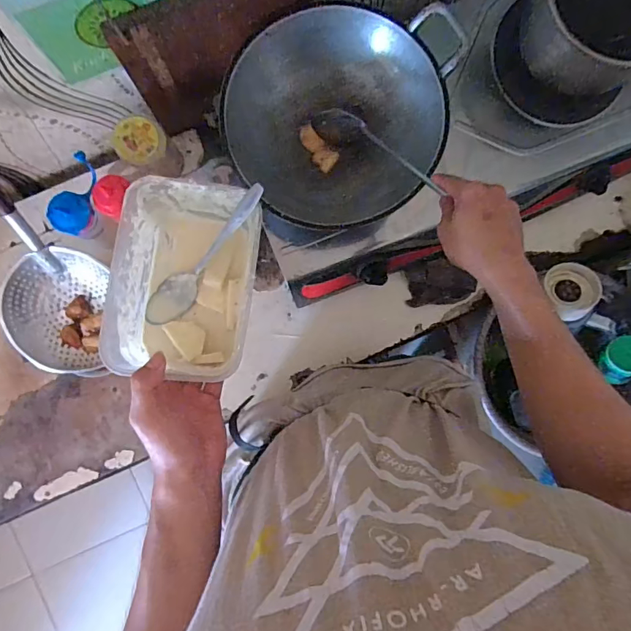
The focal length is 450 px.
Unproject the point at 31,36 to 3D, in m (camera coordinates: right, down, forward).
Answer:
(-0.318, -0.312, 0.497)

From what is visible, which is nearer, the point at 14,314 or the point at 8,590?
the point at 14,314

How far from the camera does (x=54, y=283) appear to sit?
71.5 cm

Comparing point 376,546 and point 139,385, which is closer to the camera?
point 376,546

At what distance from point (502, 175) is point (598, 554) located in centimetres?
70.9

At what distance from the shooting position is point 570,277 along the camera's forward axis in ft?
2.395

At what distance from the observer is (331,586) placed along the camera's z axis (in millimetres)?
220

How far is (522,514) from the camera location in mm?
224

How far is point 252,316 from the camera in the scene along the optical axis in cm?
82.4

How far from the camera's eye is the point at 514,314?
1.384 ft

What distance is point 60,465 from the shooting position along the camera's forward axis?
80.5 centimetres

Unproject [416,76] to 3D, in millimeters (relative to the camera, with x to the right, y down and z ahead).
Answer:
(142, -335, 627)

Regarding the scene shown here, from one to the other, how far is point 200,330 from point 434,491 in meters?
0.259

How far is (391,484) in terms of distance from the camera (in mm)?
296

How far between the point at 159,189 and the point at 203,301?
0.111 m

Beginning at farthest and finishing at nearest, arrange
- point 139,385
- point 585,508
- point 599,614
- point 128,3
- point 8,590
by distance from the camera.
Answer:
point 8,590
point 128,3
point 139,385
point 585,508
point 599,614

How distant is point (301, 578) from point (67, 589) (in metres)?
1.623

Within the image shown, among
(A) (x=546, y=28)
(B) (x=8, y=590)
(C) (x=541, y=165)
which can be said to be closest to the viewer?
(A) (x=546, y=28)

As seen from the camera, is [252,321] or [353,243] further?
[252,321]

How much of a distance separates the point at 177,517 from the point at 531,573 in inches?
10.87

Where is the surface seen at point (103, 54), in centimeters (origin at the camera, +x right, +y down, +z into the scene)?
(-27.5, -33.7, 57.5)

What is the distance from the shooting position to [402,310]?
32.55 inches

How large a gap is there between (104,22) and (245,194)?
0.317m
